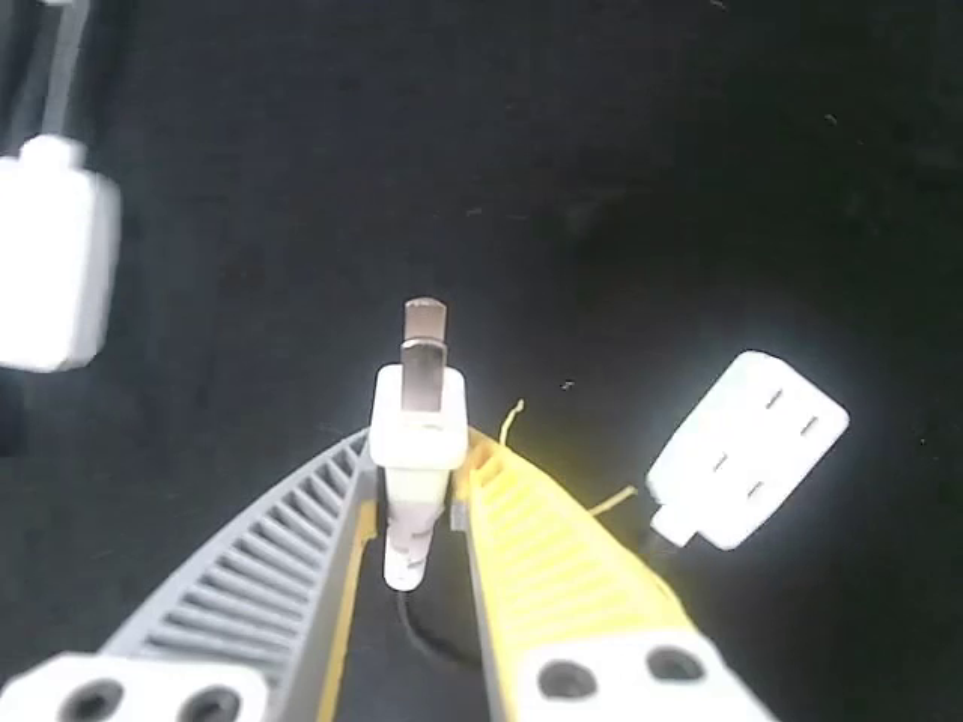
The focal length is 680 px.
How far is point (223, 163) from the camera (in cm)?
19.7
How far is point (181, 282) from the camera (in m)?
0.198
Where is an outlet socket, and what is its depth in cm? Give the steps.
Position in the image: (750, 448)
Opposite edges: (668, 541), (804, 378)
Size in pixels = sqrt((804 - 668)^2 + (541 - 378)^2) = 212 px
Real size ≈ 5.9 cm
Distance = focal length * real size / size in pixels = 680 * 5.9 / 212 = 18.9 cm
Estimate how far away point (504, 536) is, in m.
0.103
